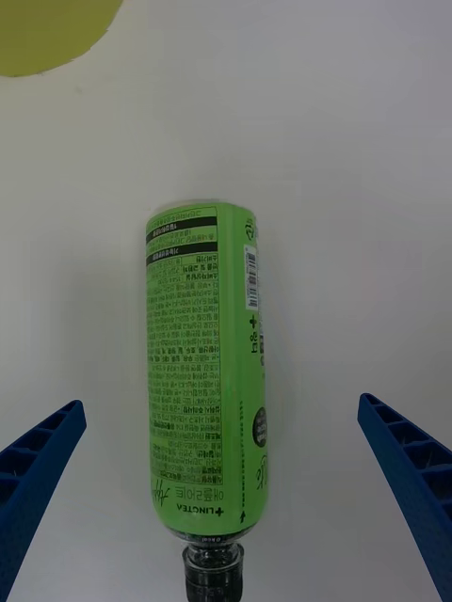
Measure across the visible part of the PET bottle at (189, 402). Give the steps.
Real span ≈ 5.9 cm
Edges: (148, 404), (264, 400)
Span in the image = √((264 − 148)² + (404 − 400)²) = 116 px
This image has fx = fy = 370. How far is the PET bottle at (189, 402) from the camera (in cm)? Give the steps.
Depth = focal length × real span ÷ span in the image = 370 × 5.9 ÷ 116 = 18.8 cm
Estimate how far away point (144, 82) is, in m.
0.256
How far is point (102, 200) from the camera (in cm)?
24.7
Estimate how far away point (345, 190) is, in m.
0.239
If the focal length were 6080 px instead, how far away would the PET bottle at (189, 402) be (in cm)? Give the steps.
Depth = focal length × real span ÷ span in the image = 6080 × 5.9 ÷ 116 = 309.2 cm
